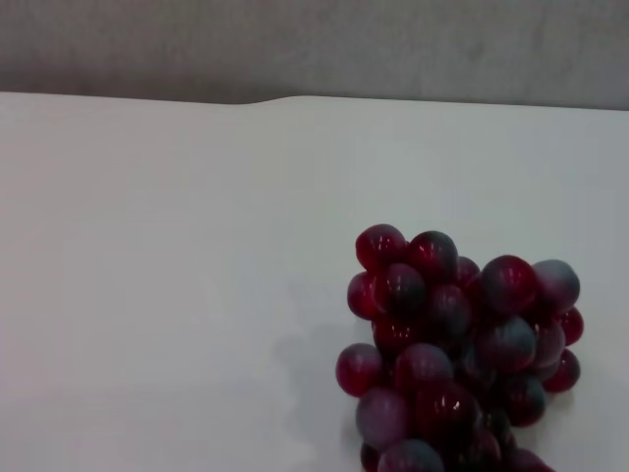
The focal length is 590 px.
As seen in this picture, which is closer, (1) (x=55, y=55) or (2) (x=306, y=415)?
(2) (x=306, y=415)

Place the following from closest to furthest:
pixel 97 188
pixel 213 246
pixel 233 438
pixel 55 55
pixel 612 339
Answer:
1. pixel 233 438
2. pixel 612 339
3. pixel 213 246
4. pixel 97 188
5. pixel 55 55

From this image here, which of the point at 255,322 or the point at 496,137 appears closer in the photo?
the point at 255,322

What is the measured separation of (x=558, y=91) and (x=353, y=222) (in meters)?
0.232

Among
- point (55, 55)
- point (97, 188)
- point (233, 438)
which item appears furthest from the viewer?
point (55, 55)

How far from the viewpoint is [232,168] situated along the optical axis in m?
0.392

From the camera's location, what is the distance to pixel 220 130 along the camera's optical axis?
436mm

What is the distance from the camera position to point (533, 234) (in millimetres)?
342

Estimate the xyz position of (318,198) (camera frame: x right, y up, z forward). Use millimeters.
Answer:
(-1, 24, 367)

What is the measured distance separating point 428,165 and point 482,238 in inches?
3.27

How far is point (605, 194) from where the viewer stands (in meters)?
0.377

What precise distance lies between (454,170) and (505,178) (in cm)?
3.3

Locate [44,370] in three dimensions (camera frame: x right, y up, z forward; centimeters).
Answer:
(-11.7, -5.6, 25.4)

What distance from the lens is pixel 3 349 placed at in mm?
263

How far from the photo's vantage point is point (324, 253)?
1.061ft

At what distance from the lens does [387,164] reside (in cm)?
40.2

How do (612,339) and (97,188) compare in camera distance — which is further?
(97,188)

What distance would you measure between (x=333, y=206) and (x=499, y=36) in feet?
0.659

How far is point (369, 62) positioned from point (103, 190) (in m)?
0.227

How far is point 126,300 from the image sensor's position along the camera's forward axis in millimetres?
289

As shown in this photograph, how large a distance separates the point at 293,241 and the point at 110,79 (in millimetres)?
270

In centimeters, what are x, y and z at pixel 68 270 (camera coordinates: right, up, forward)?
(-12.9, -1.7, 30.6)

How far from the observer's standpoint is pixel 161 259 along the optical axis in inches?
12.40
